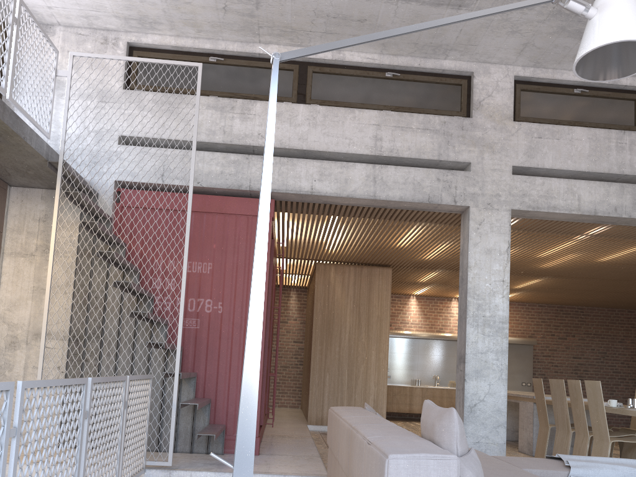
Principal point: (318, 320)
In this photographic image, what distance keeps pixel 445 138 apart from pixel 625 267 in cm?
509

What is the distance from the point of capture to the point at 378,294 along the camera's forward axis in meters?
10.5

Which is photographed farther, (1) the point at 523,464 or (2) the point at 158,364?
(2) the point at 158,364

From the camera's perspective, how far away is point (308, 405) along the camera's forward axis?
1027 centimetres

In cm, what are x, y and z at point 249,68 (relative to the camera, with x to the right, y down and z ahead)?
(-86, -316, 682)

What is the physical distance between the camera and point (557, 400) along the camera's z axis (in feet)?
23.6

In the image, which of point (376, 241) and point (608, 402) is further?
point (376, 241)

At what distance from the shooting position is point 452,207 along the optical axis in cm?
681

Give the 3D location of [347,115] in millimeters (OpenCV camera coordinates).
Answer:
(365, -2534, 6741)

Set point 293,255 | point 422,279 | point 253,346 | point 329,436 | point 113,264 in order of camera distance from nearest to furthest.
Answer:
point 253,346 → point 329,436 → point 113,264 → point 293,255 → point 422,279

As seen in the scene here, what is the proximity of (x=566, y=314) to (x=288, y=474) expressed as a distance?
12.0m

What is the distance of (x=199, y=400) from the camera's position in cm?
591

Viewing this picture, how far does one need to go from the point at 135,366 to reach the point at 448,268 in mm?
6554

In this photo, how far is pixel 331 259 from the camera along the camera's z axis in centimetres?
1041

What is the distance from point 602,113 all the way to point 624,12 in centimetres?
457

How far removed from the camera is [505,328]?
6.63m

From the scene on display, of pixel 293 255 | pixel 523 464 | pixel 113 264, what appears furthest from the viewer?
pixel 293 255

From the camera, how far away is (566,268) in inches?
400

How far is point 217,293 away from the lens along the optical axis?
259 inches

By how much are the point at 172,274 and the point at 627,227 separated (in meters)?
5.96

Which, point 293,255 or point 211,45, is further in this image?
point 293,255

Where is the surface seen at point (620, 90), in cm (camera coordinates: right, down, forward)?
(395, -299, 710)

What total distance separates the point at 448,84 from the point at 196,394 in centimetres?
501
